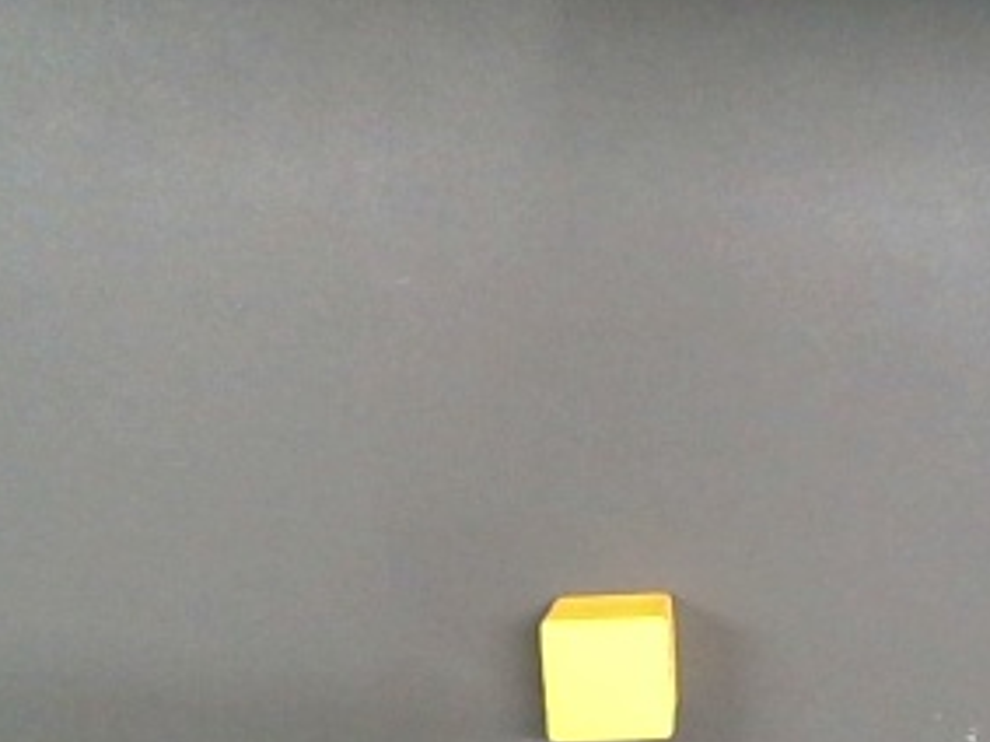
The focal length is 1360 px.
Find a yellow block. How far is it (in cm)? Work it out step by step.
Location: (606, 645)
Edges: (545, 671), (674, 665)
Apparent span = sqrt((674 - 545)^2 + (671 - 665)^2) = 129 px
Real span: about 5.2 cm
Depth = focal length * real span / apparent span = 1360 * 5.2 / 129 = 54.8 cm
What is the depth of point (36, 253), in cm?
57.6
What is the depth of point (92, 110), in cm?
56.5
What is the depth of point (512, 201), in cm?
56.2
